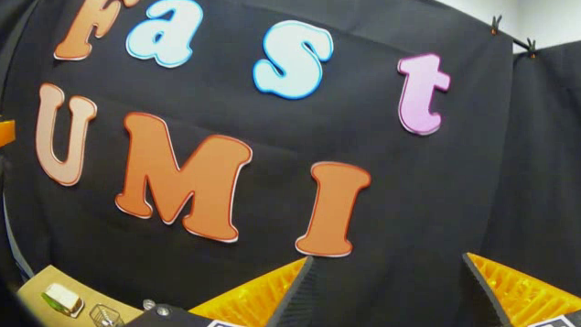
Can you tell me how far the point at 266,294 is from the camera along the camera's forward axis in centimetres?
11.3

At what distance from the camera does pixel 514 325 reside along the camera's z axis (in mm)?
61

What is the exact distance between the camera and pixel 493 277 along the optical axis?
8.9 cm

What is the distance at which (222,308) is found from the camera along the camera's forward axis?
3.80 inches

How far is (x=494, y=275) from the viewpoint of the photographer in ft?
0.297

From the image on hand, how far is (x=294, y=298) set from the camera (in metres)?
0.111

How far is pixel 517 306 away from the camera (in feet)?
0.225
